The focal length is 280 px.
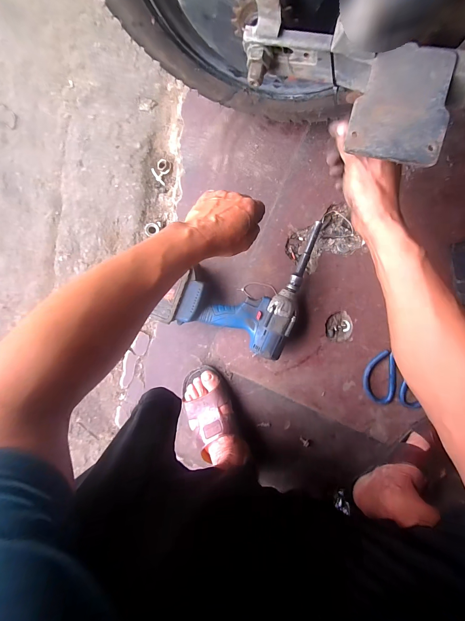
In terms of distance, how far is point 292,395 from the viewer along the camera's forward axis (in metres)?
0.531

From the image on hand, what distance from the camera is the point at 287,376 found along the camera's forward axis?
52.9cm

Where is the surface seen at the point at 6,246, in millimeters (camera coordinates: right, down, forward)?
(-507, -145, 659)

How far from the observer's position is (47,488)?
0.147 metres

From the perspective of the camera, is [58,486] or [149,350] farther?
[149,350]

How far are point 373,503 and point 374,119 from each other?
0.548 meters

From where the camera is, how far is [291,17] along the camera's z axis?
0.796 feet

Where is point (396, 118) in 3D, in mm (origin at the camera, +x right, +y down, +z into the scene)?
(138, -160, 217)

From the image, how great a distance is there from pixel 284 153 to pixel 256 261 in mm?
200

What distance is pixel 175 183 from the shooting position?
0.536 meters

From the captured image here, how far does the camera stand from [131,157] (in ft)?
1.778

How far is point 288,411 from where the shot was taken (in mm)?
540

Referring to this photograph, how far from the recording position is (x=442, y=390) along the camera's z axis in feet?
0.812

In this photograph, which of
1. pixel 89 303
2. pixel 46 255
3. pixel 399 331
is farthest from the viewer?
pixel 46 255

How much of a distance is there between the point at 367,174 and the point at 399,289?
123 mm

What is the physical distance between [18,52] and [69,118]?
0.631ft

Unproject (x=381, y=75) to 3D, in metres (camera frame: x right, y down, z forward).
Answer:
(0.127, -0.198, 0.219)

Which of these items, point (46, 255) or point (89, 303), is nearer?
point (89, 303)

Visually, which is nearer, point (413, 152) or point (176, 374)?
point (413, 152)

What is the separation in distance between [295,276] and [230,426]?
0.938 ft

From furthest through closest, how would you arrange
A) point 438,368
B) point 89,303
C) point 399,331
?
point 399,331 → point 438,368 → point 89,303

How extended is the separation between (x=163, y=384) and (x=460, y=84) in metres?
0.585

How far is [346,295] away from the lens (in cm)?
50.3
